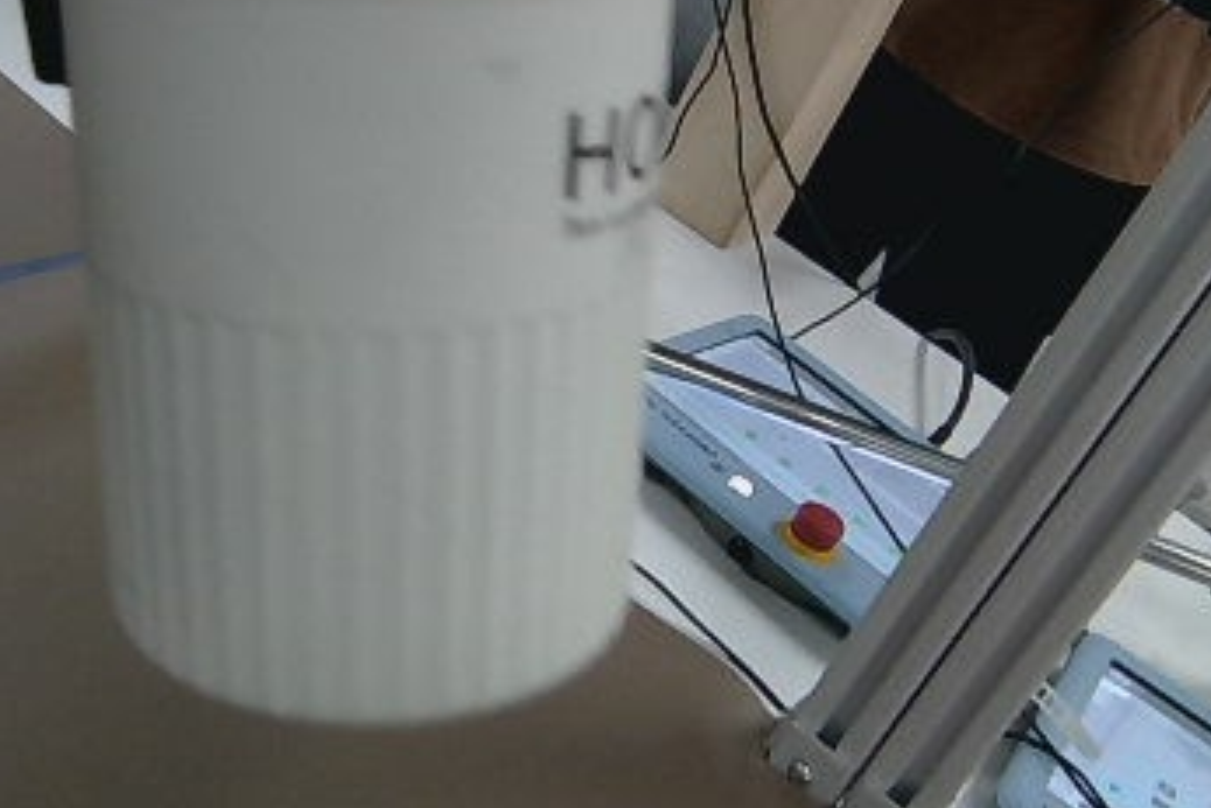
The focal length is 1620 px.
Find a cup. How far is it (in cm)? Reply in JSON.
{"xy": [372, 131], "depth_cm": 22.8}
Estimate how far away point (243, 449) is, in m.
0.245
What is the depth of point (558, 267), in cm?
24.6
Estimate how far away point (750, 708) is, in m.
0.645
